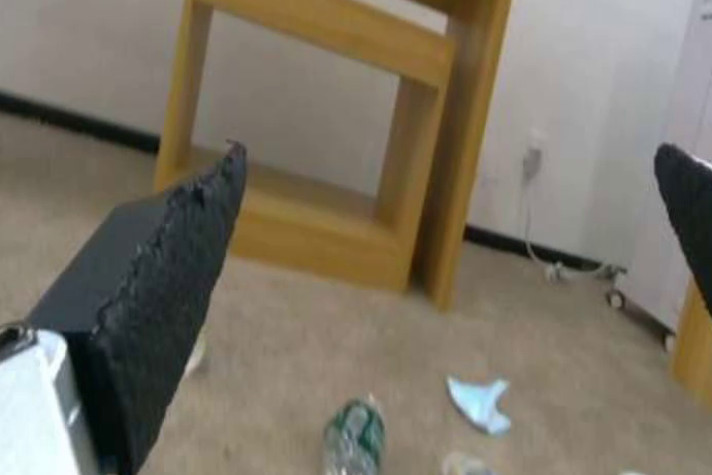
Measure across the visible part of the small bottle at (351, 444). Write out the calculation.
Physical size ≈ 7.8 cm
Edge pixels: (324, 442), (382, 448)
Apparent size = sqrt((382 - 324)^2 + (448 - 442)^2) = 58 px
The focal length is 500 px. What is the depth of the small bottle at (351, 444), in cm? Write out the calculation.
Distance = focal length * physical size / apparent size = 500 * 7.8 / 58 = 67.2 cm
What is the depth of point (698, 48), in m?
1.627
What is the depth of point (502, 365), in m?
1.085
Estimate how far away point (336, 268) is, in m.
1.194
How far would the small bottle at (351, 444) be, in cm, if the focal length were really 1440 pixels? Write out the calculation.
Distance = focal length * physical size / apparent size = 1440 * 7.8 / 58 = 193.7 cm
